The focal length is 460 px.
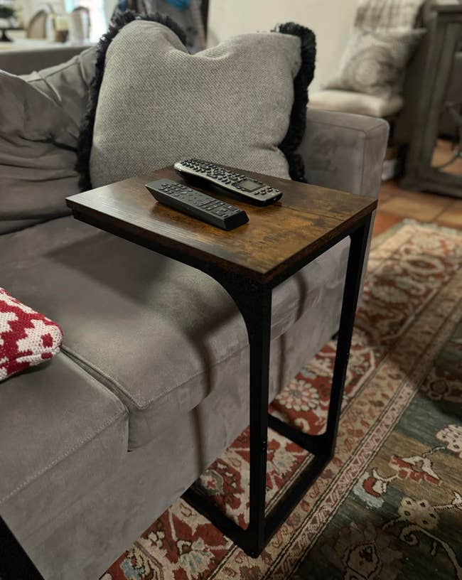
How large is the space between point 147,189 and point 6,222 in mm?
466

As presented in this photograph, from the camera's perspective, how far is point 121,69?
1017mm

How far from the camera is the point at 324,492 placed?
0.94 m

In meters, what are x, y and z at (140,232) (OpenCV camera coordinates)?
(-0.13, -0.08, 0.66)

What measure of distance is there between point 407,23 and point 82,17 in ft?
6.32

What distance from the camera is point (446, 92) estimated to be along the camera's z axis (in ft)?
7.64

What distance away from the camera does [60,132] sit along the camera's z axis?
112 cm

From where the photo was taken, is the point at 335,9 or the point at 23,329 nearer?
the point at 23,329

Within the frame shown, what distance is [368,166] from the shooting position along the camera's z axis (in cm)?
109

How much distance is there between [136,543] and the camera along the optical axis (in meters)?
0.85

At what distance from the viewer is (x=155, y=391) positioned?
658mm

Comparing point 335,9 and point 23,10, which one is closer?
point 335,9

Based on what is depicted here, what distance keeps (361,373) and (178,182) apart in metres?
0.76

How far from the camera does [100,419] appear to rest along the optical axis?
1.99 ft

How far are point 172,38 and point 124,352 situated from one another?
784 mm

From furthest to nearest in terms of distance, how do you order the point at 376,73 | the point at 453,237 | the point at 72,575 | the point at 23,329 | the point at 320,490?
1. the point at 376,73
2. the point at 453,237
3. the point at 320,490
4. the point at 72,575
5. the point at 23,329

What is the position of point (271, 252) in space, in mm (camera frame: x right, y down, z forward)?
(52, -48, 586)

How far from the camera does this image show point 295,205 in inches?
29.2

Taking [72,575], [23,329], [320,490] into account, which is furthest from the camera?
[320,490]

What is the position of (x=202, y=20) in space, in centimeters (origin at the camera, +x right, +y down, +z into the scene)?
(-20, -188, 319)

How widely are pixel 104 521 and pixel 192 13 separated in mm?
3215

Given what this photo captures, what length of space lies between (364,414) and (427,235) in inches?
46.7

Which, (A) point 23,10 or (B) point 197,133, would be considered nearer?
(B) point 197,133
